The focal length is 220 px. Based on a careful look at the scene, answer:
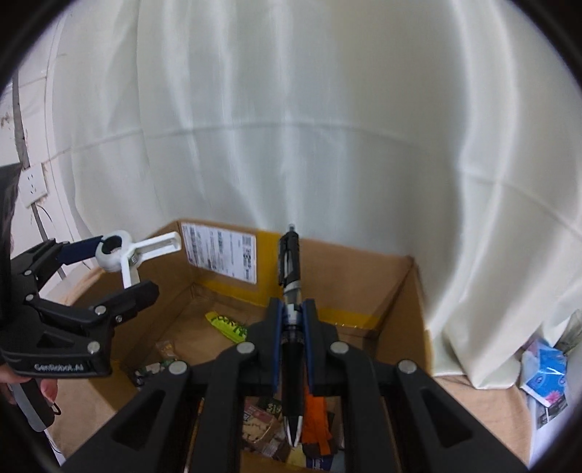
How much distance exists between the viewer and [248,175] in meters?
0.255

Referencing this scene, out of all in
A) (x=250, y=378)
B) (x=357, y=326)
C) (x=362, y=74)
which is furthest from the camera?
(x=357, y=326)

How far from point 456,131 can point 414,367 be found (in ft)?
0.482

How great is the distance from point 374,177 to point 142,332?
373 mm

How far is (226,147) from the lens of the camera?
0.768 ft

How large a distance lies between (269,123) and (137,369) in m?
0.382

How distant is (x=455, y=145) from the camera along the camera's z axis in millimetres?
111

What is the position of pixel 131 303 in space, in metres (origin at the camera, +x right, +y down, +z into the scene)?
(-0.101, 0.035, 0.109)

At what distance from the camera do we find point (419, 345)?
0.152m

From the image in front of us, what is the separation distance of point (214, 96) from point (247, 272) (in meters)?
0.237

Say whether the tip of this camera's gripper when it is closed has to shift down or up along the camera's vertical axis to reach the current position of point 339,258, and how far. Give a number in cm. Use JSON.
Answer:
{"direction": "up", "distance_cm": 2.3}

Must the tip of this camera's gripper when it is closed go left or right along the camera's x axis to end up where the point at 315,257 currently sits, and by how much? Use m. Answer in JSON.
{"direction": "right", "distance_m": 0.027}

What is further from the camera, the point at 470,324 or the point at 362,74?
the point at 470,324

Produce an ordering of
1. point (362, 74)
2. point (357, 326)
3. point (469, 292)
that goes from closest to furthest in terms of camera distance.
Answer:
point (362, 74) → point (469, 292) → point (357, 326)

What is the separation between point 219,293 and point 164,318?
0.107 metres

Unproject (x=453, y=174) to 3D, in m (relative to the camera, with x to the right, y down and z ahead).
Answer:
(0.113, -0.051, 0.121)

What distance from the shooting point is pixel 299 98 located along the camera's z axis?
199 millimetres

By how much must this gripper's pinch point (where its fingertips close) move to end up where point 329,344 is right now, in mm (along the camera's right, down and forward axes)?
(13, 0, -51)

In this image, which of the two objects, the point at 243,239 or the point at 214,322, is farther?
the point at 214,322

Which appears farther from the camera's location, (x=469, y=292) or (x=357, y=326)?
(x=357, y=326)

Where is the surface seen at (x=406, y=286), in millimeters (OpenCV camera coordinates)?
(132, 46, 233)

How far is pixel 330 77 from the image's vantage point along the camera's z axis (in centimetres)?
18.0

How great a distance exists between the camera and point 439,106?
0.108m

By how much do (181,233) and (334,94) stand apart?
0.288 metres

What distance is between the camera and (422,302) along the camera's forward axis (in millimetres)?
181

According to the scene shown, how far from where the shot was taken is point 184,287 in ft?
1.153

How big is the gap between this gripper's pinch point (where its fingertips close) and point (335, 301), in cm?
17.4
